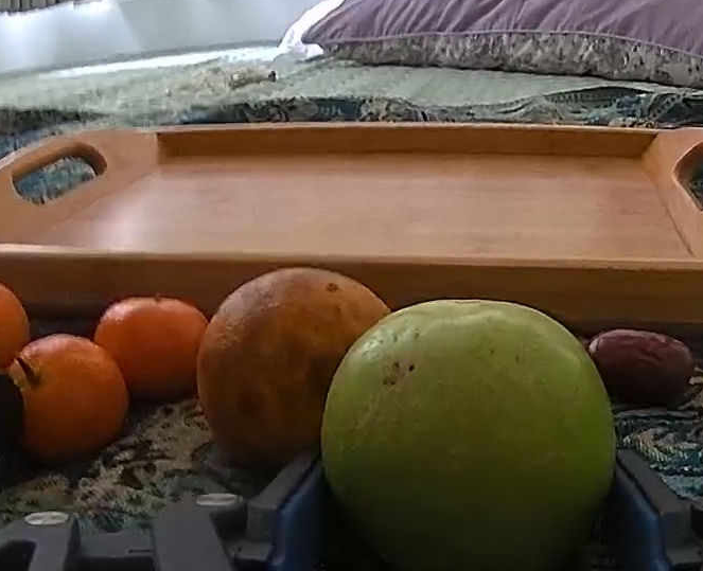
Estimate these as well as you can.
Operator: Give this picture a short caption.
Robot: Assorted fruit beside a wooden tray
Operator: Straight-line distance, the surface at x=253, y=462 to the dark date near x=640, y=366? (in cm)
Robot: 10.1 cm
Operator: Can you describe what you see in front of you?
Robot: A large round green fruit sits between the gripper's jaws, with a brownish-orange round fruit, several small orange fruits and a small dark red, wrinkled fruit nearby, and an empty wooden tray and a purple pillow behind them.
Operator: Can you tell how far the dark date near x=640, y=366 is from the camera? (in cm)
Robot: 19.6 cm
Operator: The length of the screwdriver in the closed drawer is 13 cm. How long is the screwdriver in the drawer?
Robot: The screwdriver in the drawer is 13 cm long.
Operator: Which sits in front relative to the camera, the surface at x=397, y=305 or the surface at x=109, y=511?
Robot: the surface at x=109, y=511
